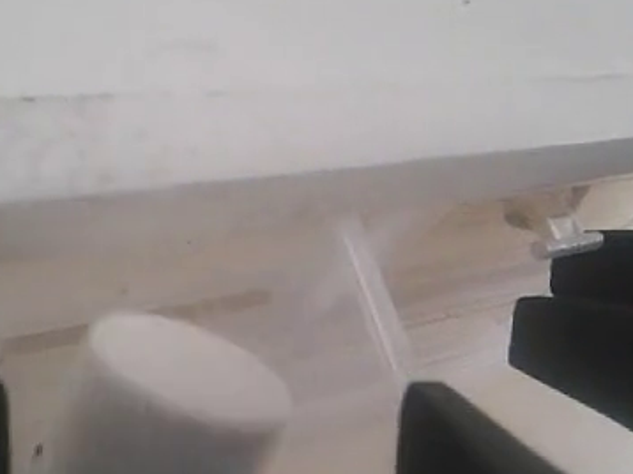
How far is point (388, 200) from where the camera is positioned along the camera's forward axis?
20.0 cm

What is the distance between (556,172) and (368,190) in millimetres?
57

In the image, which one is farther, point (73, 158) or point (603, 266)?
point (603, 266)

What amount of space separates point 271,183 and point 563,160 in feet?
0.274

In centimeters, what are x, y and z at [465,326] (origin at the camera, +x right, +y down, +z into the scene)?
(5.7, 3.5, 34.5)

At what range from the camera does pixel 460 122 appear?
19.1 cm

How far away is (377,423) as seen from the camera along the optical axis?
42.3 centimetres

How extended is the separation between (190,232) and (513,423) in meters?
0.354

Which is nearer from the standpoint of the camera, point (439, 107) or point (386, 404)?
point (439, 107)

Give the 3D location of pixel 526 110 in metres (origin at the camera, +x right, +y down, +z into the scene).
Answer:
(0.047, -0.029, 0.205)

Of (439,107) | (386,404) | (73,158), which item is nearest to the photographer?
(73,158)

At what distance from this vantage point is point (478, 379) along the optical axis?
495 millimetres

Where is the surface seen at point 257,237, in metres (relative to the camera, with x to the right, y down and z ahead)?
(-0.013, 0.000, 0.196)

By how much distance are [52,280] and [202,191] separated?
0.042m

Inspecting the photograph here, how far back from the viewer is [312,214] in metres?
0.192

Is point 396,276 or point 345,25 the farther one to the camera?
point 396,276

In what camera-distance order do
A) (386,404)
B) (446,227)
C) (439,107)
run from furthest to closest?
(386,404) > (446,227) > (439,107)

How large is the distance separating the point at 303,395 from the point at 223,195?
16.9 cm

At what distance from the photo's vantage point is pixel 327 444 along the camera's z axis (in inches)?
16.60

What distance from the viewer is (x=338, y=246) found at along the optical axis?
0.223 m

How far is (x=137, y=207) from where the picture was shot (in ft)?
0.512

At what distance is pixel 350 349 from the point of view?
293 millimetres

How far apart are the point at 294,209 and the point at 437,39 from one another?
5.6 centimetres
